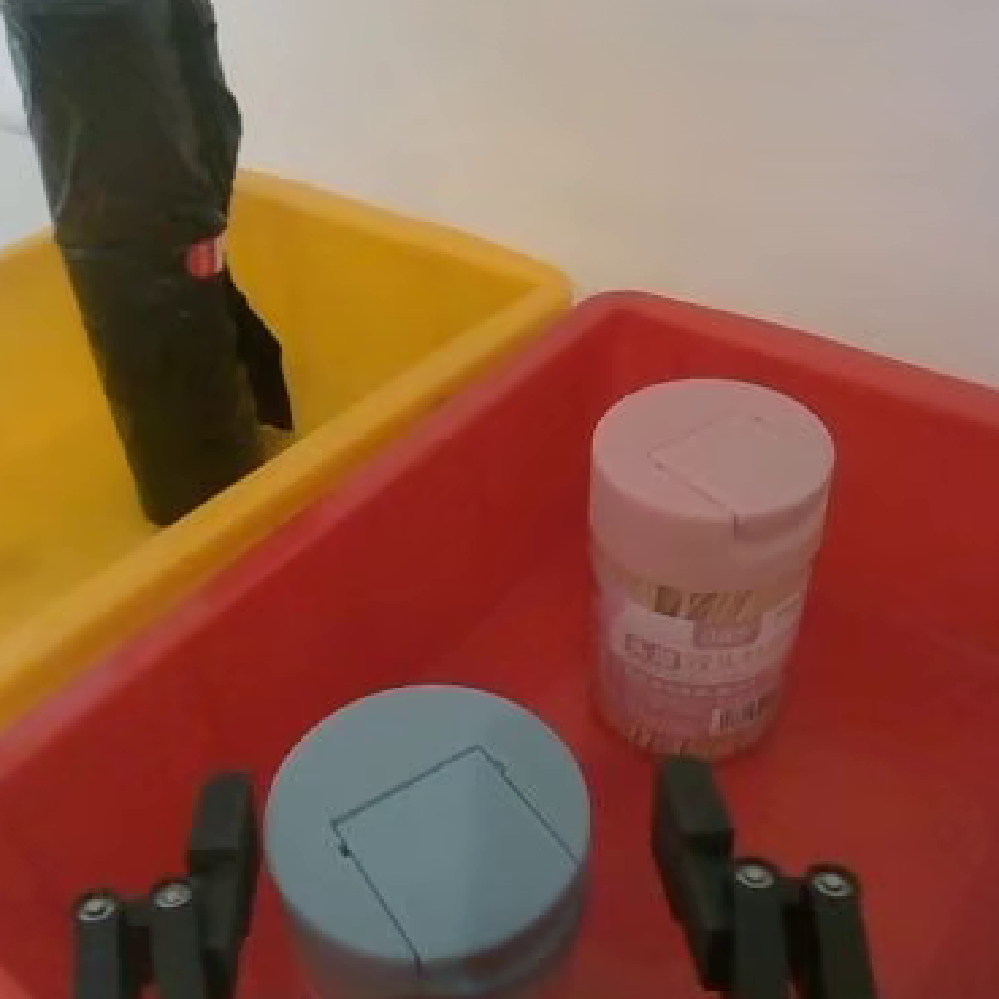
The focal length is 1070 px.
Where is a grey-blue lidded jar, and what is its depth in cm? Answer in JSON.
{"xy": [434, 867], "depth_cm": 15.2}
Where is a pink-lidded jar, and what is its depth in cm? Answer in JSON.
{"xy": [707, 572], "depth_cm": 21.3}
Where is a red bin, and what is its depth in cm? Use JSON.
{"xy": [951, 735], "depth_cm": 25.7}
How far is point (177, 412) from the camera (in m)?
0.313
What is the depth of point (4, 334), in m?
0.358
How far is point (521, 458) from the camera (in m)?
0.281
